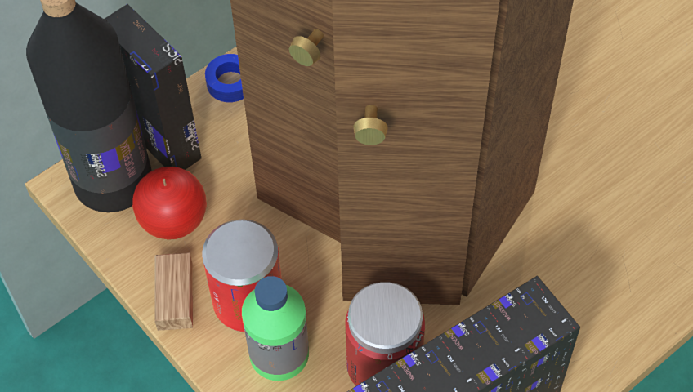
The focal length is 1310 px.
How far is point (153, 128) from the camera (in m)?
1.395
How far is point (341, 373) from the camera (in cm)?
131.9
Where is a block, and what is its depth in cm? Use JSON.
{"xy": [173, 291], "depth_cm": 134.3}
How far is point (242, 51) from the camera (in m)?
1.202
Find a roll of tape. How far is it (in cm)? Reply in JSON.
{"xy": [217, 71], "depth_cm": 150.8}
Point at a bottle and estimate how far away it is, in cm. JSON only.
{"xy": [275, 329], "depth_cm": 123.0}
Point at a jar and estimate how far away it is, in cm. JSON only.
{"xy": [382, 328], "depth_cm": 121.6}
